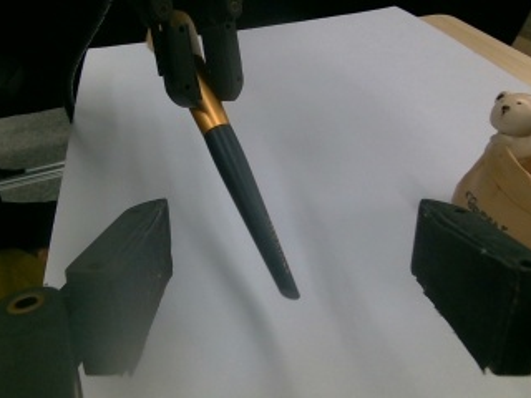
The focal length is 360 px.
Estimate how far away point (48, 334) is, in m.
0.06
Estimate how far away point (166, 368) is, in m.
0.20
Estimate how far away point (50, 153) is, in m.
1.38
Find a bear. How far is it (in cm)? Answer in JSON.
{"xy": [520, 110], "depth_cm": 19.7}
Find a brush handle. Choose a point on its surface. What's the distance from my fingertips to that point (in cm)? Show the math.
Where the fingertips would meet: at (289, 225), depth: about 11.2 cm
Brush handle: at (221, 140), depth: about 18.4 cm
Ahead = object depth - fingertip depth = 18.4 - 11.2 = 7.2 cm
Right of the fingertips: about -2.9 cm
Down from the fingertips: about -3.9 cm
Total distance = sqrt(ahead^2 + right^2 + down^2) = sqrt(7.2^2 + (-2.9)^2 + (-3.9)^2) = 8.7 cm
